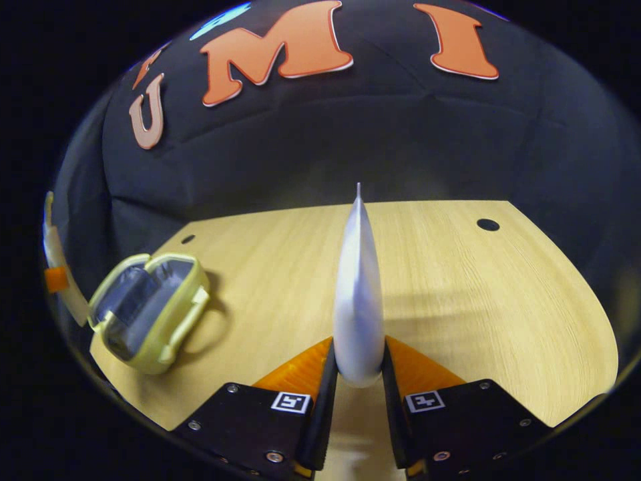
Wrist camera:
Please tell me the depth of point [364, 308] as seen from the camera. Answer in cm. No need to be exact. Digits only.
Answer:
9
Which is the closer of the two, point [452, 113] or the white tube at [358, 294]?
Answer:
white tube at [358, 294]
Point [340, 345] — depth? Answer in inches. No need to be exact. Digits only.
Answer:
4
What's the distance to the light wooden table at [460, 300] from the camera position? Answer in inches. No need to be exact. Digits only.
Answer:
9
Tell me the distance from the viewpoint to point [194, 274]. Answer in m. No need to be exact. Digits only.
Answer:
0.32
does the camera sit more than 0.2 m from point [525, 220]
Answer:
Yes.
